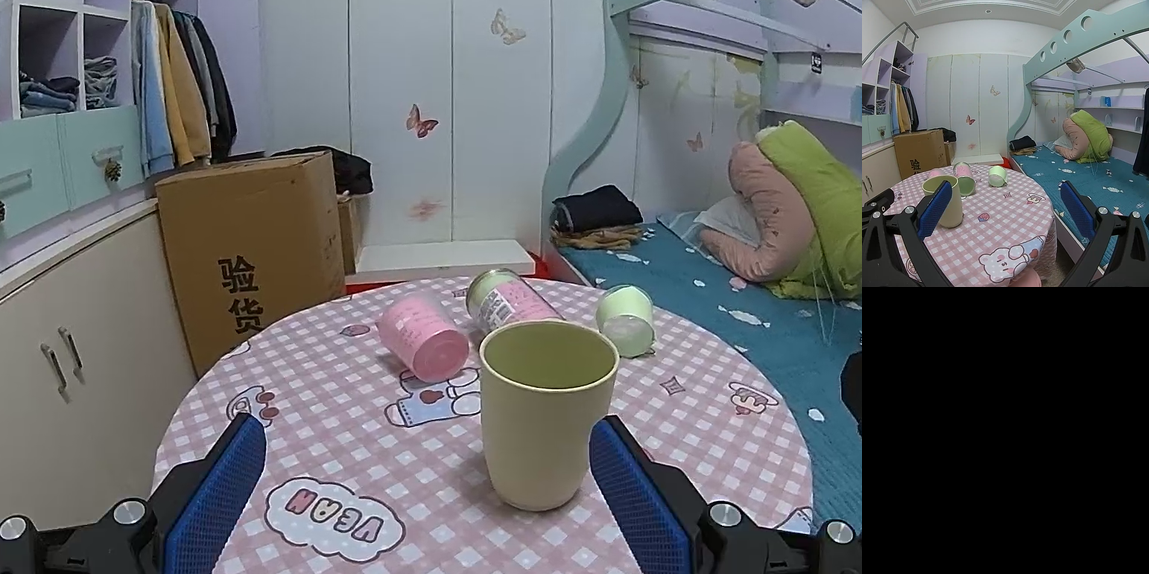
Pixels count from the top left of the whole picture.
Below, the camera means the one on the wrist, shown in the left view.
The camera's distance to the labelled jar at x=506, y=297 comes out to 41.1 centimeters.
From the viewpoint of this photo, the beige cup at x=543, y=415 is 22.0 centimeters away.
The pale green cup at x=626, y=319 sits 40.6 centimeters from the camera.
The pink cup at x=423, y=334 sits 38.5 centimeters from the camera.
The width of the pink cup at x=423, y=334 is 5.6 centimeters.
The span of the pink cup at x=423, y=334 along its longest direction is 8.5 centimeters.
